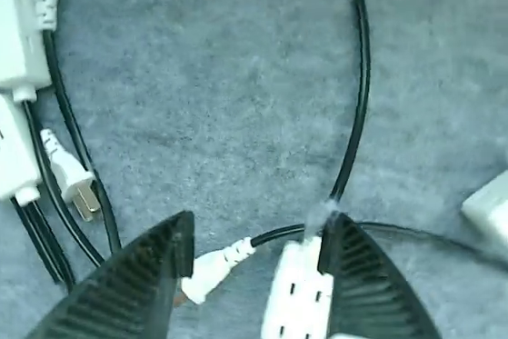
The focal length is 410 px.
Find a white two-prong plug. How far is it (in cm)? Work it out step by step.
Location: (74, 179)
Edge pixels: (56, 178), (84, 168)
Apparent size = sqrt((84 - 56)**2 + (178 - 168)**2) = 30 px
True size ~ 1.5 cm
Distance from the camera = focal length * true size / apparent size = 410 * 1.5 / 30 = 20.5 cm
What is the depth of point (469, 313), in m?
0.191
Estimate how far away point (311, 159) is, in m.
0.205
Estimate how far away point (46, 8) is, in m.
0.218
